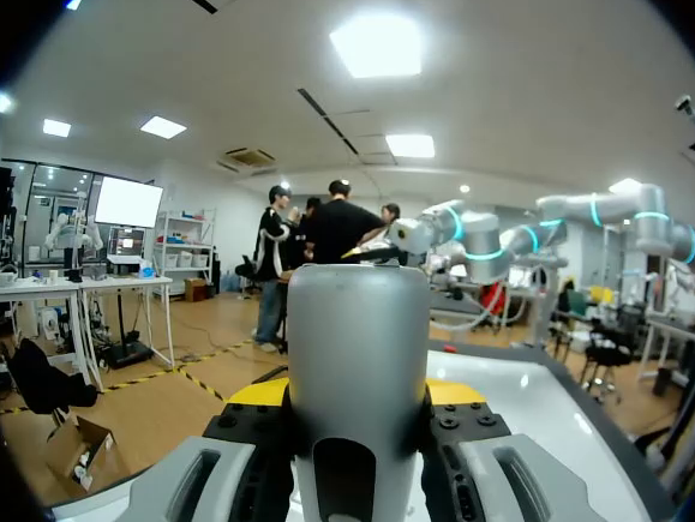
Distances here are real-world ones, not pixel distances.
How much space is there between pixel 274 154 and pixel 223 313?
8.647ft

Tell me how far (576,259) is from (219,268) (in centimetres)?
742.9

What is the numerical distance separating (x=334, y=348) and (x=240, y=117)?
3.385 metres

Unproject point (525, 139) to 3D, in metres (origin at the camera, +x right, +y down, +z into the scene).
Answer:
(2.073, -1.478, 2.221)

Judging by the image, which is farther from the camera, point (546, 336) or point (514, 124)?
point (514, 124)

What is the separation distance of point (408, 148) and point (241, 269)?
3550 mm

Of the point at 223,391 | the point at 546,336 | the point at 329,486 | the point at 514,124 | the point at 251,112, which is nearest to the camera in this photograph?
the point at 329,486

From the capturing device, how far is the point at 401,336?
0.242ft

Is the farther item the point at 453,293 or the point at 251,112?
the point at 251,112

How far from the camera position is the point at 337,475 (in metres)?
0.062

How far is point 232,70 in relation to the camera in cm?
168.8

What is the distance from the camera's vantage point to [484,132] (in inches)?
94.19

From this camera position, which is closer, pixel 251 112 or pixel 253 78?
pixel 253 78

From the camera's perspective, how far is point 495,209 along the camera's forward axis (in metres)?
4.433

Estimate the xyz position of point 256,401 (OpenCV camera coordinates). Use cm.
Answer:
(-3.3, 4.9, 7.6)

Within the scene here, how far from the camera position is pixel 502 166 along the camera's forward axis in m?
3.051

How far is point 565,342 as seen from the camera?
183.4 centimetres

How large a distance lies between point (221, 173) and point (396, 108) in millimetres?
3954

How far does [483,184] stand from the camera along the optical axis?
3.777 meters

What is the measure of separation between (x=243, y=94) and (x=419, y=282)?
2.948 metres

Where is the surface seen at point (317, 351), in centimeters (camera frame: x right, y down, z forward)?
(-0.9, 2.7, 7.4)

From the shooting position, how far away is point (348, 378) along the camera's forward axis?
7.1cm

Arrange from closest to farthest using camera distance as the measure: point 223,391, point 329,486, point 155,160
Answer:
point 329,486 → point 223,391 → point 155,160
